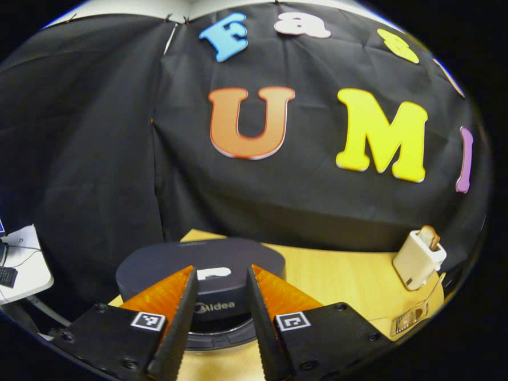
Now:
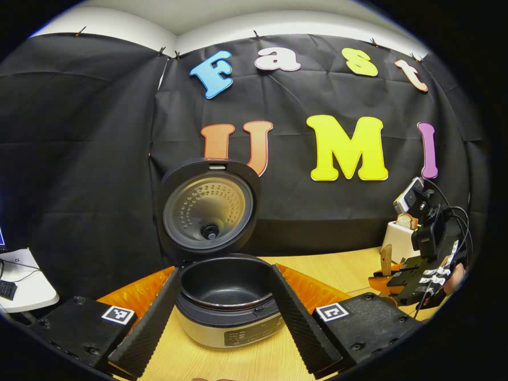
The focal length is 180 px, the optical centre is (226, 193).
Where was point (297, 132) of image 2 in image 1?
[324, 105]
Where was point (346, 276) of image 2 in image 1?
[347, 282]
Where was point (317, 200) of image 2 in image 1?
[338, 191]
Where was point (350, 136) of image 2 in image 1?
[390, 120]
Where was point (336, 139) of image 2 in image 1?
[372, 121]
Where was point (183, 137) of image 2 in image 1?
[189, 102]
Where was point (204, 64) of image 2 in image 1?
[215, 26]
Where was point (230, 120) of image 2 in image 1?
[243, 85]
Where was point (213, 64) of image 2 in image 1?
[225, 27]
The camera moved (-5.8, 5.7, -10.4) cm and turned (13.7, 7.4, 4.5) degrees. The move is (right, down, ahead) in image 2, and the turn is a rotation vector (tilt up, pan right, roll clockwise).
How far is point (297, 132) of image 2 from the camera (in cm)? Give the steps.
Match in image 1: (324, 105)
Lens distortion: too large to triangulate
Depth by eye ≈ 62.4 cm
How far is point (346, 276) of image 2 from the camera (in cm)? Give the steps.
Match in image 1: (347, 282)
Lens distortion: too large to triangulate
Depth by eye ≈ 42.8 cm
